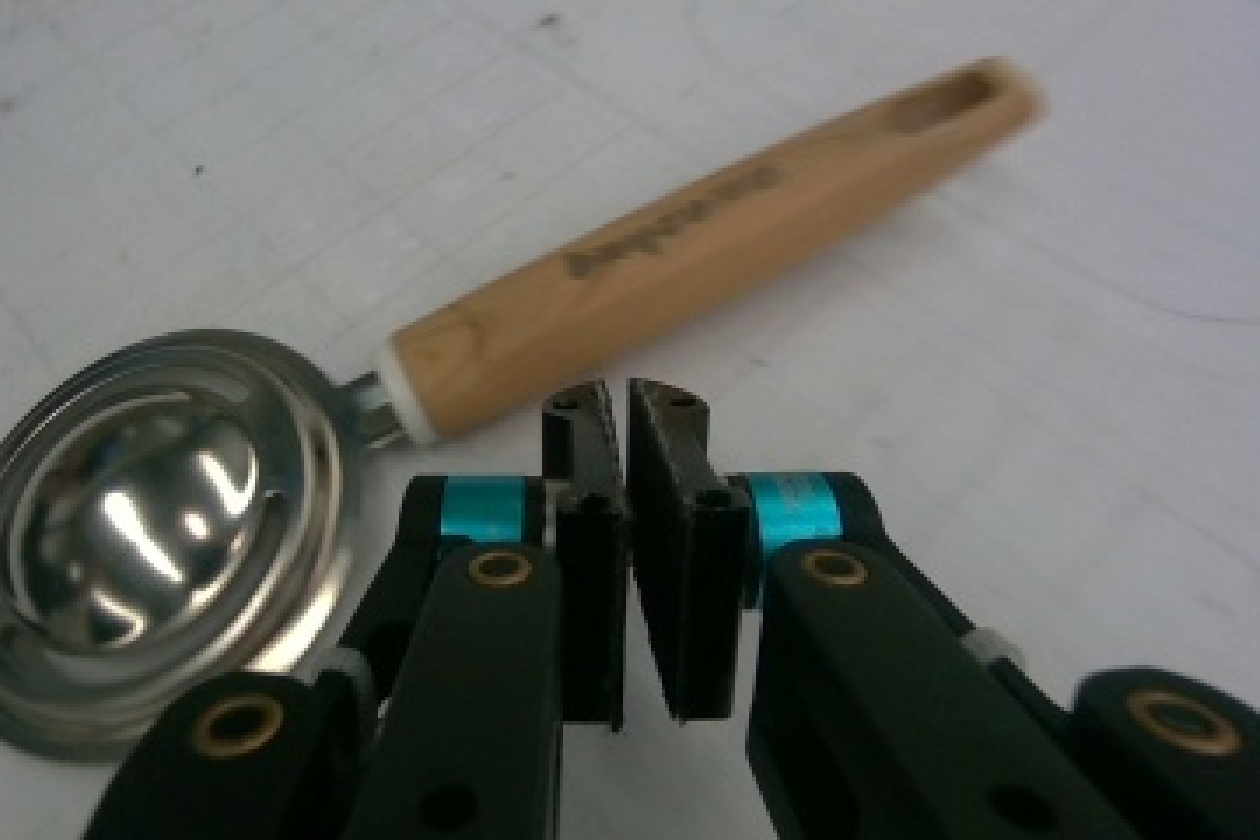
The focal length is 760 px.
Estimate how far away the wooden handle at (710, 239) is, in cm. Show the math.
Real size ≈ 2.0 cm
Opposite edges: (686, 190), (738, 293)
Size in the image = √((738 - 686)² + (293 - 190)²) = 115 px
Distance = focal length · real size / size in the image = 760 · 2.0 / 115 = 13.2 cm
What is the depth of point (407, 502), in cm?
8.5
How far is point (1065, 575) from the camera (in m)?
0.116
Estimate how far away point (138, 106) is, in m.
0.182
